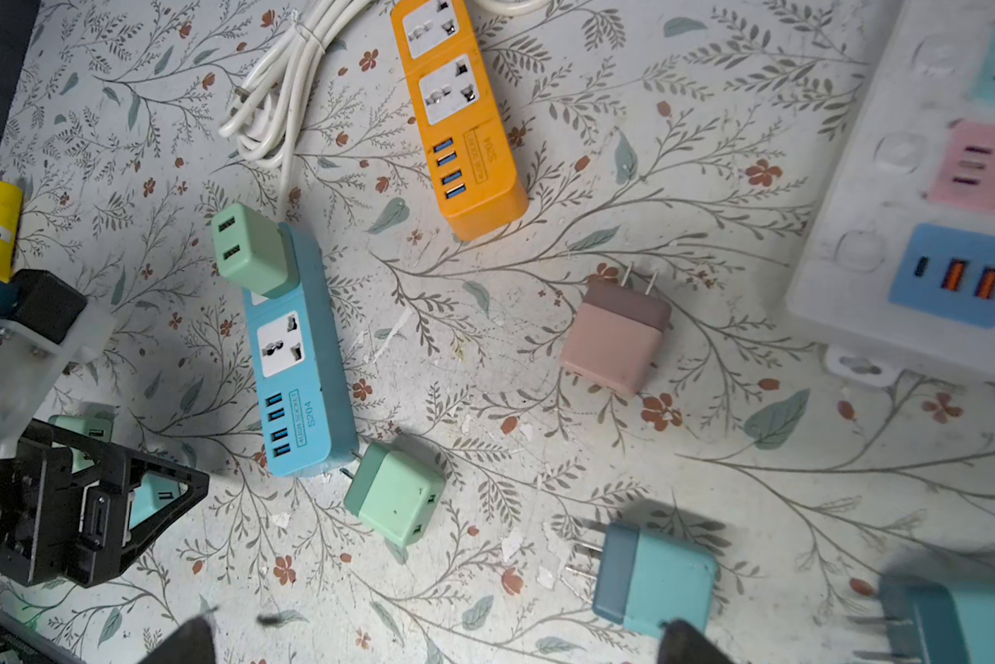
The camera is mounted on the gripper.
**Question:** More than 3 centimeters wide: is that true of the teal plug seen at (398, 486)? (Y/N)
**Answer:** Y

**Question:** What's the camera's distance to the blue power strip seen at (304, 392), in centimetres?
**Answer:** 29.7

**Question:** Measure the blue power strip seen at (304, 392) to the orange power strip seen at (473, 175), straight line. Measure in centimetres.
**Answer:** 15.9

